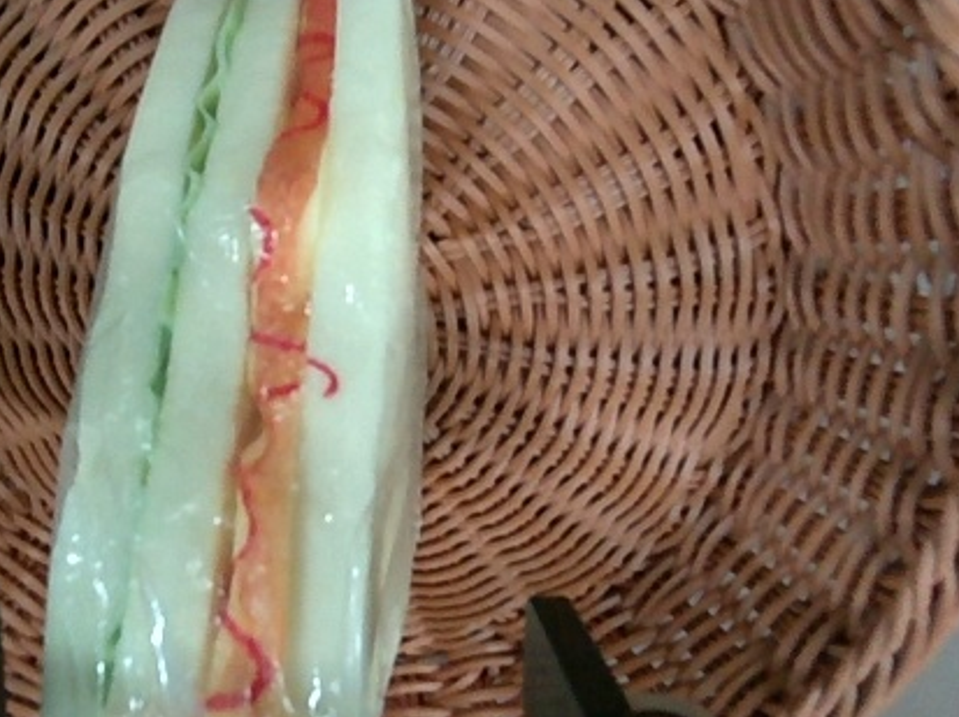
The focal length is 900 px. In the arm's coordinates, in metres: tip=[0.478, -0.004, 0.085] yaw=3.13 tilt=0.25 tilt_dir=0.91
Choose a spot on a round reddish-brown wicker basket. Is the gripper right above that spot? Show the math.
Round reddish-brown wicker basket: at (720, 288)
Where the gripper would land: (313, 611)
Gap right in the picture ≈ 0.081 m
Gap up in the picture ≈ 0.041 m
Picture right, in the arm's axes = (cos(yaw), sin(yaw)) = (cos(3.13), sin(3.13)) = (-1.000, 0.012)
Picture up, in the arm's axes = (-sin(yaw), cos(yaw)) = (-0.012, -1.000)
Move = gap right × picture right + gap up × picture up = 0.081 × (-1.000, 0.012) + 0.041 × (-0.012, -1.000) = (-0.081, -0.040) m
Goal = tip + move = (0.478, -0.004) + (-0.081, -0.040) = (0.397, -0.044) m
Distance to move = √((-0.081)² + (-0.040)²) = 0.090 m
Lined up (within 0.02 m)? 0.090 ≥ 0.02, so no
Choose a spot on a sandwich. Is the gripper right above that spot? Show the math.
Sandwich: at (249, 379)
Where the gripper would land: (313, 611)
Gap right in the picture ≈ -0.006 m
Gap up in the picture ≈ 0.049 m
Picture right, in the arm's axes = (cos(yaw), sin(yaw)) = (cos(3.13), sin(3.13)) = (-1.000, 0.012)
Picture up, in the arm's axes = (-sin(yaw), cos(yaw)) = (-0.012, -1.000)
Move = gap right × picture right + gap up × picture up = -0.006 × (-1.000, 0.012) + 0.049 × (-0.012, -1.000) = (0.005, -0.049) m
Goal = tip + move = (0.478, -0.004) + (0.005, -0.049) = (0.483, -0.053) m
Distance to move = √(0.005² + (-0.049)²) = 0.049 m
Lined up (within 0.02 m)? 0.049 ≥ 0.02, so no
